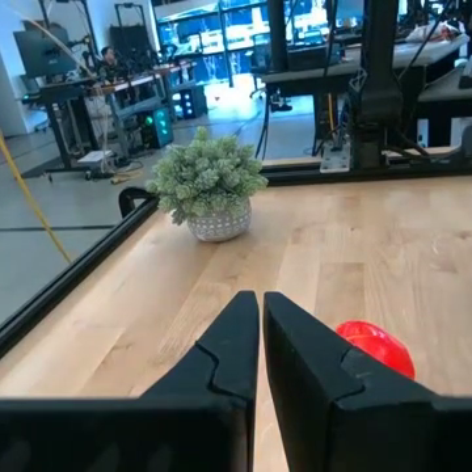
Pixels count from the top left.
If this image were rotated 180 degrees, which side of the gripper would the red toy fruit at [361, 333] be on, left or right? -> Left.
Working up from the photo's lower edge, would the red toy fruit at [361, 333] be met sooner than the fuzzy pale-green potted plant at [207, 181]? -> Yes.
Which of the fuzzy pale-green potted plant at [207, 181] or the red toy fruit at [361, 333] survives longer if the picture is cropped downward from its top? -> The red toy fruit.
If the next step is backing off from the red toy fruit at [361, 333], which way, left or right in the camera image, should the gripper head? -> Left.
